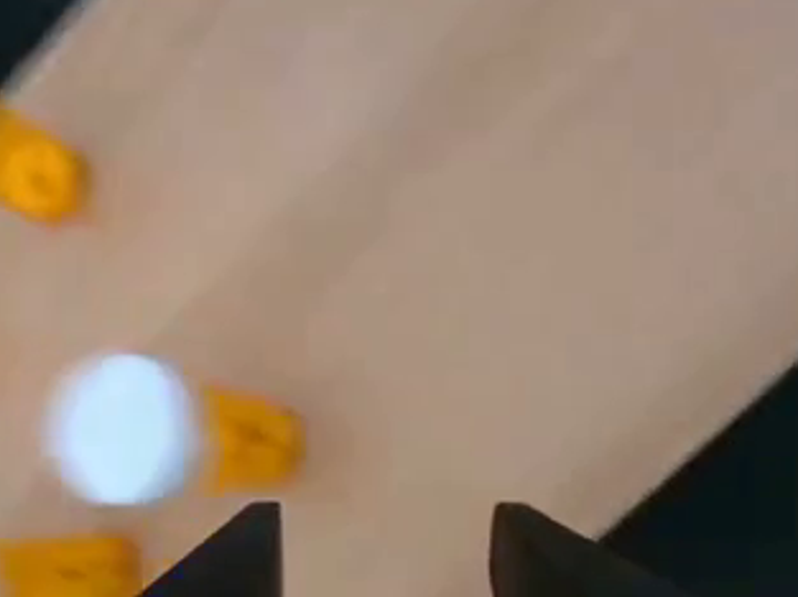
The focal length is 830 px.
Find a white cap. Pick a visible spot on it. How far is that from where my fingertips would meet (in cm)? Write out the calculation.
Where the fingertips would meet: pixel (389, 537), depth ≈ 11.0 cm
White cap: pixel (121, 414), depth ≈ 13.9 cm
Ahead = object depth - fingertip depth = 13.9 - 11.0 = 2.9 cm
Right of the fingertips ≈ -4.2 cm
Down from the fingertips ≈ -1.5 cm
Distance = sqrt(ahead^2 + right^2 + down^2) = sqrt(2.9^2 + (-4.2)^2 + (-1.5)^2) = 5.3 cm
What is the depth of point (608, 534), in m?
0.176
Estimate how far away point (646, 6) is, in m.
0.175
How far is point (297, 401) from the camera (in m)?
0.194
